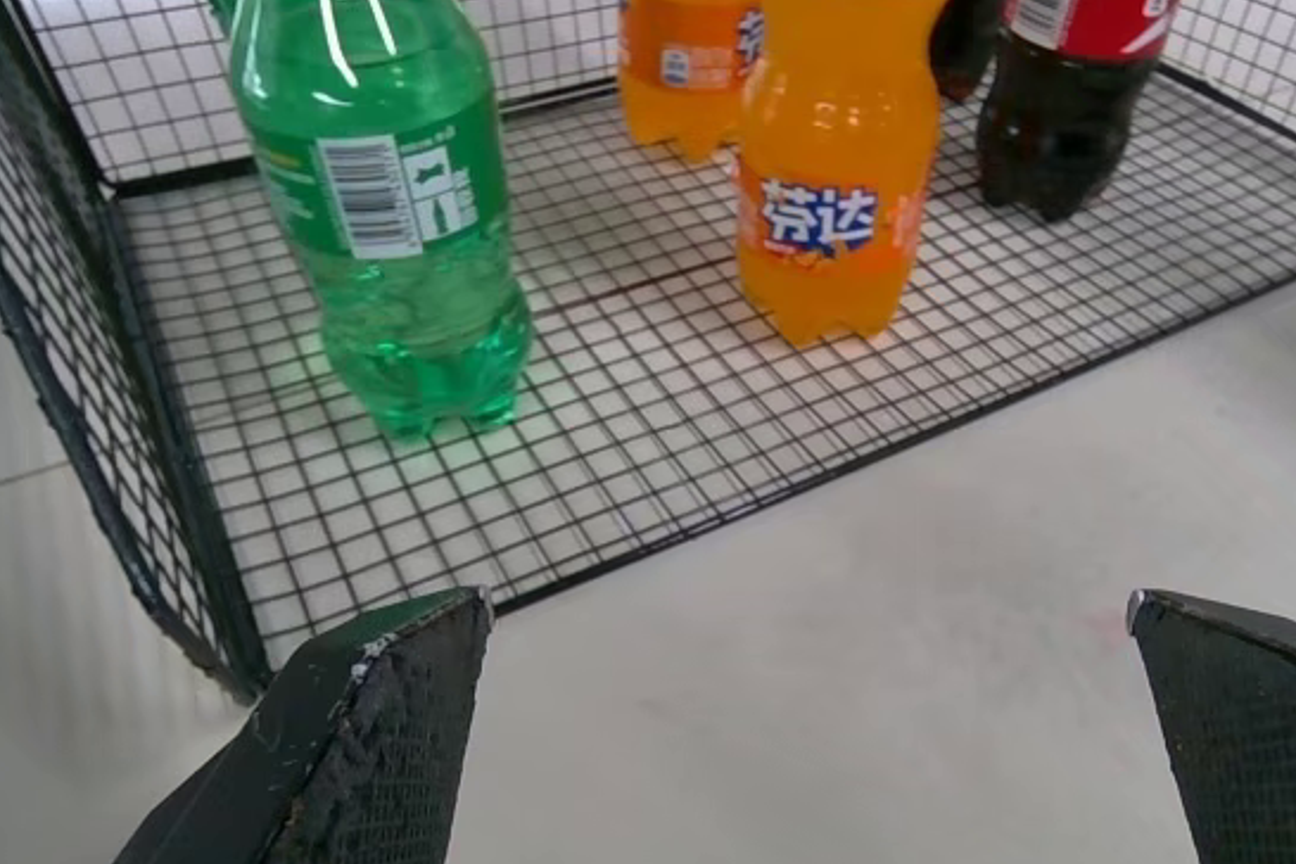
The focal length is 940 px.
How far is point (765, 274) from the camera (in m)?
0.298
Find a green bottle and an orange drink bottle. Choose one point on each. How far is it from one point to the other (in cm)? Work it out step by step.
Green bottle: at (359, 70), depth ~ 20.3 cm
Orange drink bottle: at (839, 115), depth ~ 25.7 cm
Gap across the image ~ 11.2 cm
Depth gap = 25.7 - 20.3 = 5.4 cm
Total distance = sqrt(gap across the image**2 + depth gap**2) = sqrt(11.2**2 + 5.4**2) = 12.4 cm
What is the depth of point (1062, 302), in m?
0.338
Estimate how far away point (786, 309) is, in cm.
30.3
